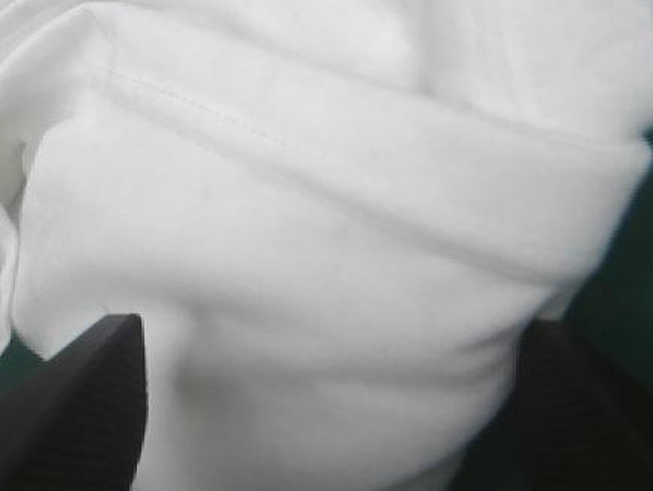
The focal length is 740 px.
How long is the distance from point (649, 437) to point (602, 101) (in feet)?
0.16

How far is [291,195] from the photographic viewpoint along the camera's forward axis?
12.8 cm

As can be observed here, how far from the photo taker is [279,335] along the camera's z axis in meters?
0.13

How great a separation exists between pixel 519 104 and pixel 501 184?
0.01 metres

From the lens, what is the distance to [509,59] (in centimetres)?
11.4

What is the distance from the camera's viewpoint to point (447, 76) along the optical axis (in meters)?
0.12

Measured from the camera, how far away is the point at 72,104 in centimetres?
16.8

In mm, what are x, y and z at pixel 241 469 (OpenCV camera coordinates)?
(-15, 40, 138)

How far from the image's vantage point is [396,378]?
121 mm

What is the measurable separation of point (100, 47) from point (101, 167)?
0.03m

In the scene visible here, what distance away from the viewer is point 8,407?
0.09 meters

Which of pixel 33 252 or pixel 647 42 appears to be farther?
pixel 33 252

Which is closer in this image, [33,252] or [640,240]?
[640,240]

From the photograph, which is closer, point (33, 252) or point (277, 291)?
point (277, 291)

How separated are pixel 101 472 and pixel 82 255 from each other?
0.217 ft

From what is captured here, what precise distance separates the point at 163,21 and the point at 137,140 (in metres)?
0.03

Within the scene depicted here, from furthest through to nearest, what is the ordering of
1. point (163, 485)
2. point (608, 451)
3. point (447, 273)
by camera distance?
point (163, 485) > point (447, 273) > point (608, 451)

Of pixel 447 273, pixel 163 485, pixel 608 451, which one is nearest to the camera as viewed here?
pixel 608 451

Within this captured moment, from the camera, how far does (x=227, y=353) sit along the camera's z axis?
5.39 inches

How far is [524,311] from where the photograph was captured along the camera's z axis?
11.5 centimetres

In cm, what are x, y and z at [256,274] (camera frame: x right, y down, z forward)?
(-1.2, 0.5, 13.0)

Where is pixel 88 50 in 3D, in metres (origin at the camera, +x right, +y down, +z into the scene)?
(-0.053, -0.043, 0.161)
